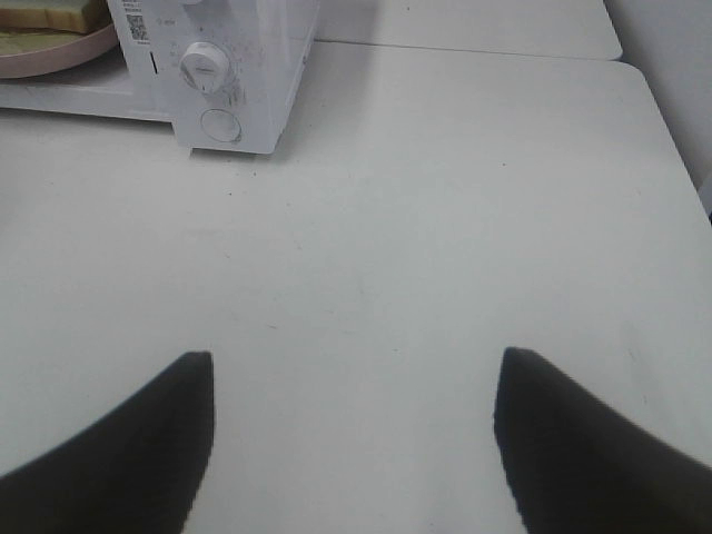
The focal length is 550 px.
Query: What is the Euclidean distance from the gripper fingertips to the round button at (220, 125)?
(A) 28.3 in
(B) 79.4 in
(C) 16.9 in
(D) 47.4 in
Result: C
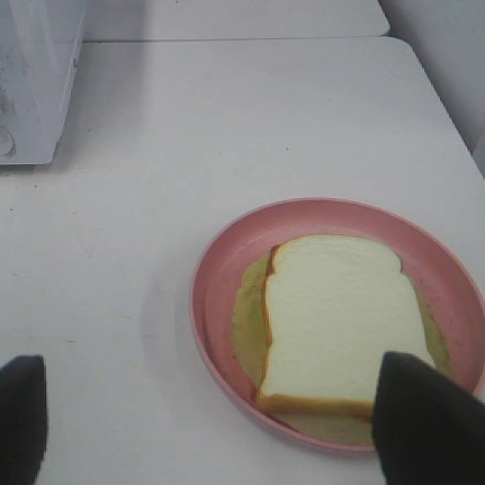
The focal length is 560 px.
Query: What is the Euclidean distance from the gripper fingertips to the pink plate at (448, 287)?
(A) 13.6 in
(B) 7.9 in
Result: A
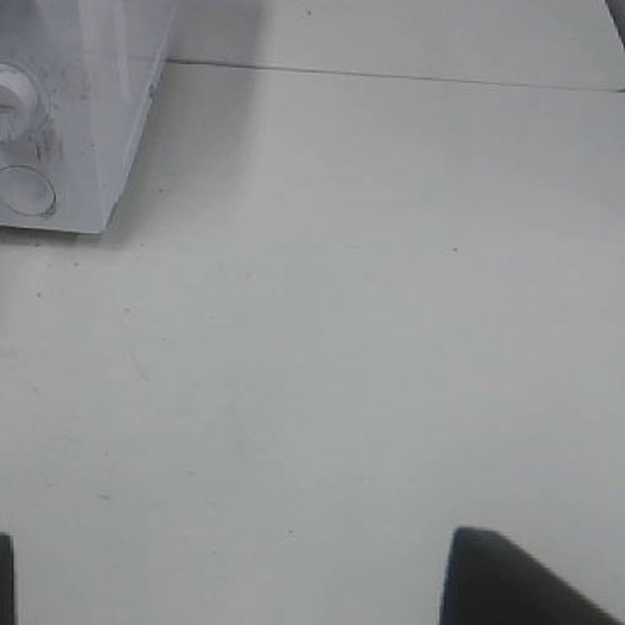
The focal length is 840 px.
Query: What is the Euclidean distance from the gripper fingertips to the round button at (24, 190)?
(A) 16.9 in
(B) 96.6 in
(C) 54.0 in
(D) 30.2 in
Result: A
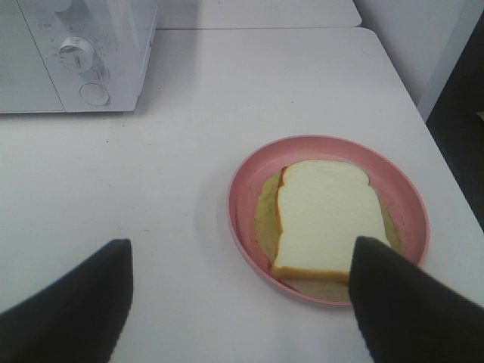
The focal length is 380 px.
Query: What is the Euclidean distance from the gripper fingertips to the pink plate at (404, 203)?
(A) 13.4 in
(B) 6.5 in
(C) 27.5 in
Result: A
